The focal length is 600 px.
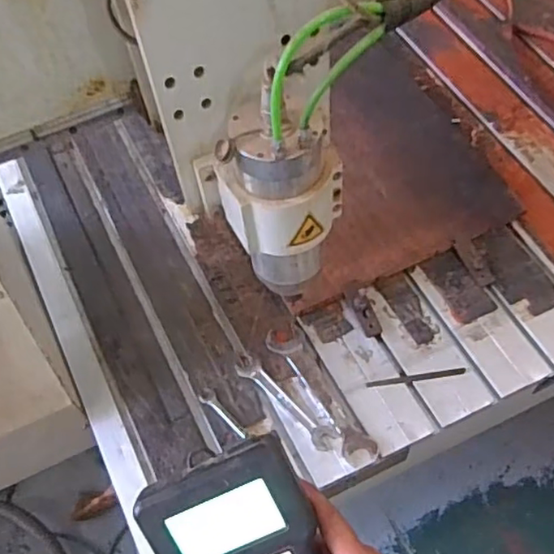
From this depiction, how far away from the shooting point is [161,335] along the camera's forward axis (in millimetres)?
967

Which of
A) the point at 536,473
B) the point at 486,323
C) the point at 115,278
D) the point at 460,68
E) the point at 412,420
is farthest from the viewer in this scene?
the point at 536,473

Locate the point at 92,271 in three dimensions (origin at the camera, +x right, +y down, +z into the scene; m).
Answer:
(-0.313, 0.001, 1.059)

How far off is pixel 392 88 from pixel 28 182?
0.707 metres

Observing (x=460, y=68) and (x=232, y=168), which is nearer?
(x=232, y=168)

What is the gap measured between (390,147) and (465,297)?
1.099 ft

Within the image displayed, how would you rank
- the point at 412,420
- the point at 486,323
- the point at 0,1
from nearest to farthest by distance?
the point at 0,1 < the point at 412,420 < the point at 486,323

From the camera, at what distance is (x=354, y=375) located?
89.5 centimetres

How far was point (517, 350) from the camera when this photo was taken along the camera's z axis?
901 millimetres

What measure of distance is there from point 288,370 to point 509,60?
0.791 metres

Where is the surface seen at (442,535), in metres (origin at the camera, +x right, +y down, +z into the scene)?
(0.425, 0.664, 1.426)

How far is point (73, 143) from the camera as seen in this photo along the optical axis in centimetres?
126.5

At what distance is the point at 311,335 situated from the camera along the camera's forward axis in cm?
94.1

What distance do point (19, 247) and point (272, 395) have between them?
1.766 feet

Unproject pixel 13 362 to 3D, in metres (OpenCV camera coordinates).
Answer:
(-0.362, 0.123, 0.830)

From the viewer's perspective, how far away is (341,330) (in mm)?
943

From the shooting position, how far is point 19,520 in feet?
4.861

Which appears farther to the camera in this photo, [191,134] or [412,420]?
[412,420]

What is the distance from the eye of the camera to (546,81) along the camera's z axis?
123.9cm

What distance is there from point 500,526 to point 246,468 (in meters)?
1.317

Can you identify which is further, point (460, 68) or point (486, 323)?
point (460, 68)

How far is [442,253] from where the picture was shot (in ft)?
3.320

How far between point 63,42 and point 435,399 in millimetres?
639
